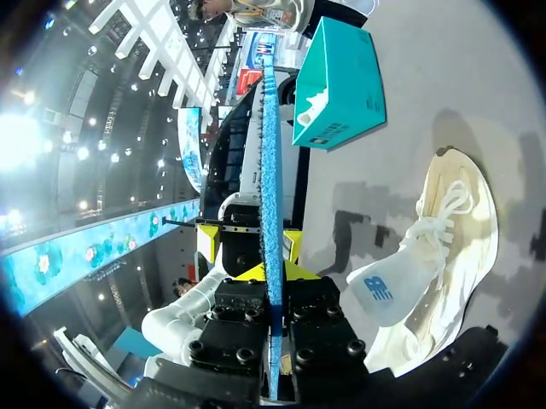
From this vantage point, how far off is the spot at (x=130, y=221)? [metres] Round it. 4.4 metres.
I'd like the distance from the camera to the spot at (x=407, y=271). [metres] Round it. 0.1 metres.
Identify whichever of the spot at (x=419, y=147) and the spot at (x=163, y=85) lies farther from the camera. The spot at (x=163, y=85).
